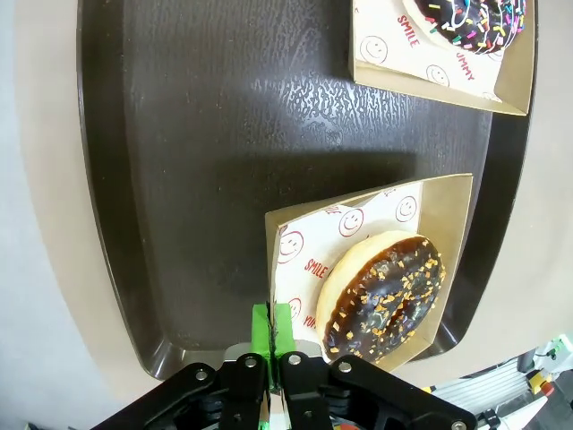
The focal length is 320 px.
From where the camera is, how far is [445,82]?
17.5 centimetres

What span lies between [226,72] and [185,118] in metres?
0.037

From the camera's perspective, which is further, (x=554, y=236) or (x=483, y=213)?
(x=554, y=236)

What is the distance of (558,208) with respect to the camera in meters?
0.256

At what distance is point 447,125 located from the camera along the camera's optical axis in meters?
0.199

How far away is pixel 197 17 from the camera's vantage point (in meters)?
0.155

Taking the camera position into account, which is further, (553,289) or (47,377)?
(553,289)

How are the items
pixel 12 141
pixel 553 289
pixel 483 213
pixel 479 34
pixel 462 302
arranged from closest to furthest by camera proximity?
1. pixel 479 34
2. pixel 12 141
3. pixel 483 213
4. pixel 462 302
5. pixel 553 289

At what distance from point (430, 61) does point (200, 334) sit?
0.266m

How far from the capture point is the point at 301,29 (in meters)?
0.164

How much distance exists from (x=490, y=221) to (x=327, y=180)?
5.57 inches

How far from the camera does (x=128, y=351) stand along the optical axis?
0.843ft

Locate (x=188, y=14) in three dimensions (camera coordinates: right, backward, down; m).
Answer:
(-0.053, -0.154, -0.118)

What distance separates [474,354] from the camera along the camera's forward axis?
1.090ft

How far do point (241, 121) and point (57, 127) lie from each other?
12.3 cm

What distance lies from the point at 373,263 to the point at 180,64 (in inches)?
6.02

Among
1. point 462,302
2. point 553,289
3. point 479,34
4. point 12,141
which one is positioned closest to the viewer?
point 479,34

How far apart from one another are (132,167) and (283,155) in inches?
3.75

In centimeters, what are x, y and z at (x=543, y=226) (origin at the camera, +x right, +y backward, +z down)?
(27.6, -26.2, 0.5)

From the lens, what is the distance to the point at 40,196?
7.38 inches

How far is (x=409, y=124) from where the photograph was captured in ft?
0.644

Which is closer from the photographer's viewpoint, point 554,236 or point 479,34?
point 479,34

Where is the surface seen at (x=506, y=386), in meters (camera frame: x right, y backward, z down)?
(0.662, -0.700, 0.485)
